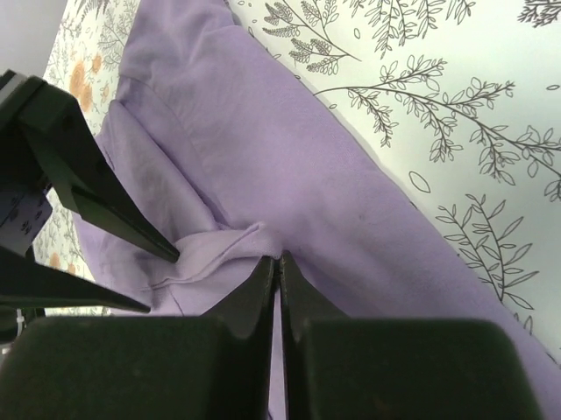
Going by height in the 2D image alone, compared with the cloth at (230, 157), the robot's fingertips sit lower.
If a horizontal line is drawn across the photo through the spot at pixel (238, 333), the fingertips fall above it.
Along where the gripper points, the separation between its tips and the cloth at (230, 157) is 6.9 centimeters.
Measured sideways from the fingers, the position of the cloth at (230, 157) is 2.7 centimeters left.
